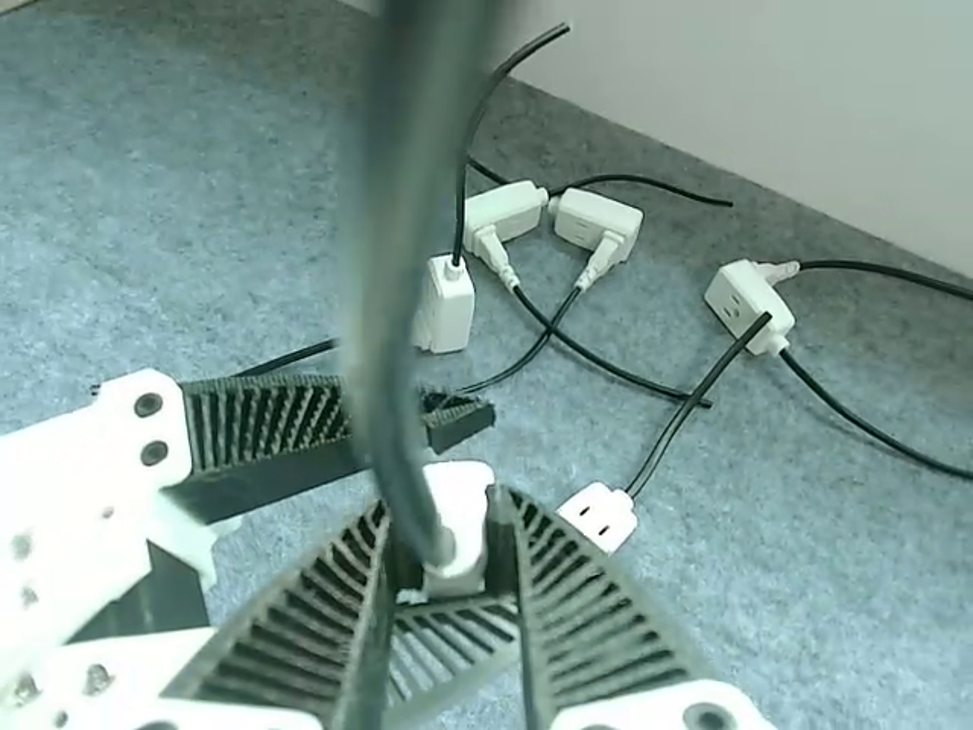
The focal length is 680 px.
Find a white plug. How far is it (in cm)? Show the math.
Position in the image: (741, 292)
Edge pixels: (725, 264), (785, 337)
Size in the image = √((785 − 725)² + (337 − 264)²) = 94 px
Actual size ≈ 5.3 cm
Depth = focal length × actual size / size in the image = 680 × 5.3 / 94 = 38.3 cm
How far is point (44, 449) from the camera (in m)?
0.13
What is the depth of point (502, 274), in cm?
39.8
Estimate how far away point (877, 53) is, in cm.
38.5
